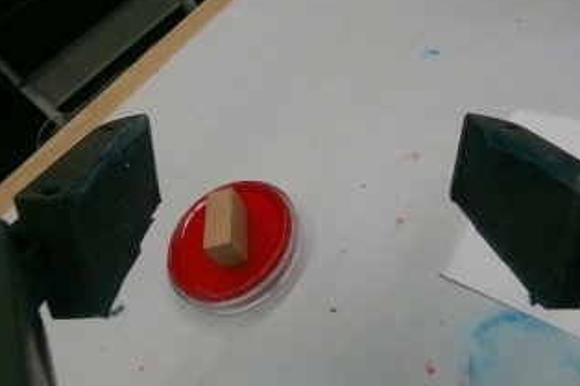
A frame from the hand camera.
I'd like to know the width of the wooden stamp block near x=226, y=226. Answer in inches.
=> About 0.9 inches.
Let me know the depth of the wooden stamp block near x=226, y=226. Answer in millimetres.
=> About 200 millimetres.
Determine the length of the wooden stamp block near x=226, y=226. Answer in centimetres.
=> Roughly 4.0 centimetres.
